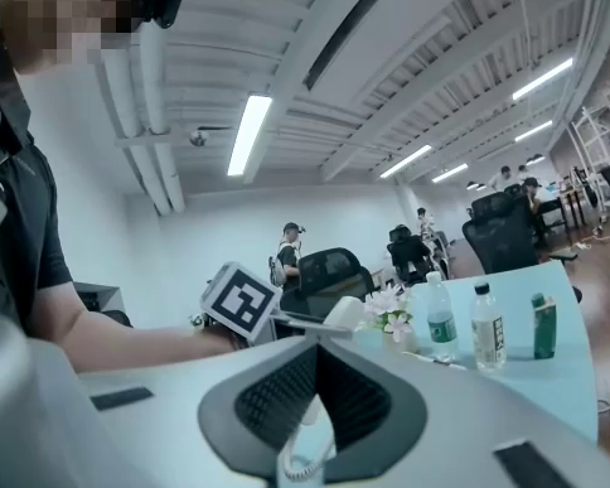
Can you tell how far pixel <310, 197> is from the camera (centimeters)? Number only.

364

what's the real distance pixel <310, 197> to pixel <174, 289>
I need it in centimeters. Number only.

280

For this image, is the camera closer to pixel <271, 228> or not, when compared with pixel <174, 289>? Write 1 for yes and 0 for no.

0

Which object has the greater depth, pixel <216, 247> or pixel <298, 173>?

pixel <298, 173>

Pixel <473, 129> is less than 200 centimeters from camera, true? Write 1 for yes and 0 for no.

0

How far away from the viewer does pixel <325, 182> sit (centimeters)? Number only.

386

